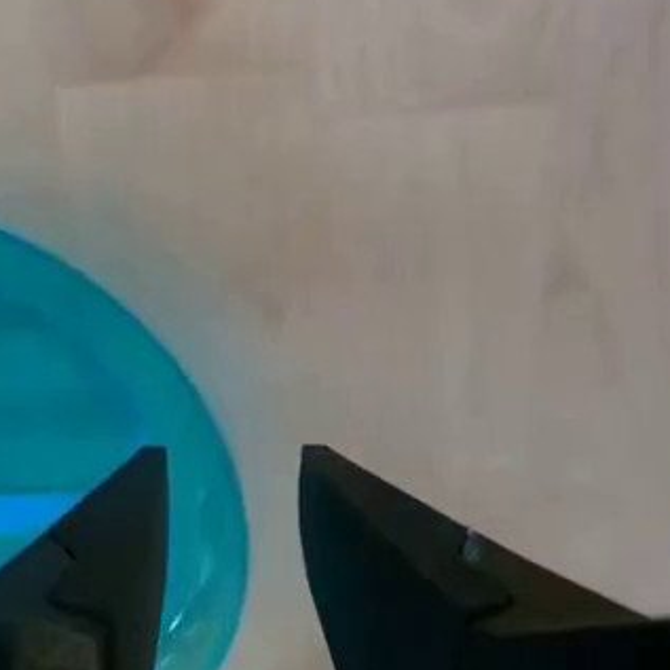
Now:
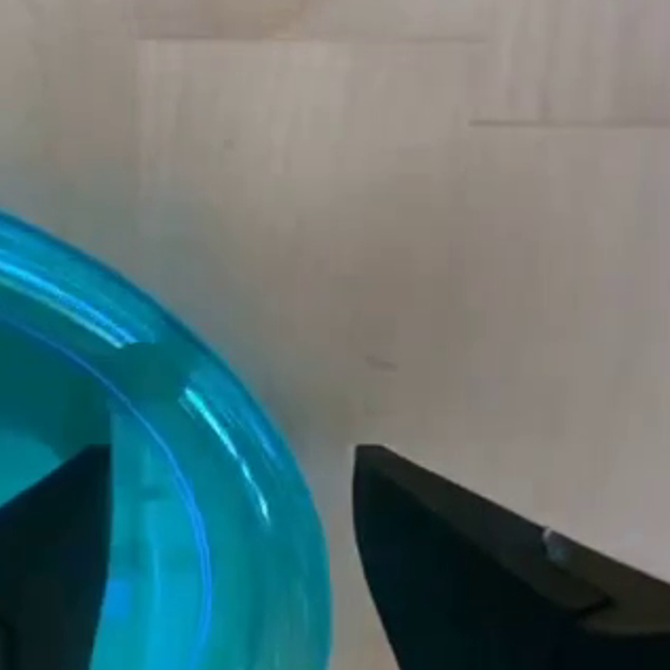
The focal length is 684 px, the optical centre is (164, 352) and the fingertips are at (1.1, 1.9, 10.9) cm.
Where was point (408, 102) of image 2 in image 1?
[257, 112]
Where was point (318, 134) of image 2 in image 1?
[193, 143]
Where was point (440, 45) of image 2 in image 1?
[273, 67]
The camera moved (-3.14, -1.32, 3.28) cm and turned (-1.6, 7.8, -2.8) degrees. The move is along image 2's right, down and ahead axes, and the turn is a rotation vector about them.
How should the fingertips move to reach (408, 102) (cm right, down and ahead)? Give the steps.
Same point in image 1: (257, 112)
Lens distortion: small
With the camera's turn undone = (257, 112) rotated by (1.6, -7.8, 2.8) degrees = (176, 96)
Parallax in x = 176 - 408 = -232 px
Pixels from centre = 176 - 164 = 12 px
Depth = (focal length * move right - pixels from centre * move ahead) / parallax = (684 * (-3.14) - 12 * 3.28) / (-232) = (-2147.76 - 39.36) / (-232) = -2187.12 / (-232) = 9.4 cm
Right of the camera = (x - centre x) * depth / focal length = (408 - 164) * 9.4 / 684 = 3.4 cm
Down from the camera = (y - centre y) * depth / focal length = (102 - 352) * 9.4 / 684 = -3.4 cm
Offset = (right, down, depth) - fingertips = (3.4, -3.4, 9.4) - (1.1, 1.9, 10.9) = (2.3, -5.3, -1.5) cm
Between the fingers? no
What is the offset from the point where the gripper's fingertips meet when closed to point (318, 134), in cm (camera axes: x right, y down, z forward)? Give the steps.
Same point in image 1: (193, 143)
Lens distortion: small
With the camera's turn undone = (193, 143) rotated by (1.6, -7.8, 2.8) degrees = (110, 121)
Parallax in x = 110 - 318 = -208 px
Pixels from centre = 110 - 164 = -54 px
Depth = (focal length * move right - pixels from centre * move ahead) / parallax = (684 * (-3.14) - (-54) * 3.28) / (-208) = (-2147.76 - (-177.12)) / (-208) = -1970.64 / (-208) = 9.5 cm
Right of the camera = (x - centre x) * depth / focal length = (318 - 164) * 9.5 / 684 = 2.1 cm
Down from the camera = (y - centre y) * depth / focal length = (134 - 352) * 9.5 / 684 = -3.0 cm
Offset = (right, down, depth) - fingertips = (2.1, -3.0, 9.5) - (1.1, 1.9, 10.9) = (1.0, -4.9, -1.4) cm
Between the fingers? no
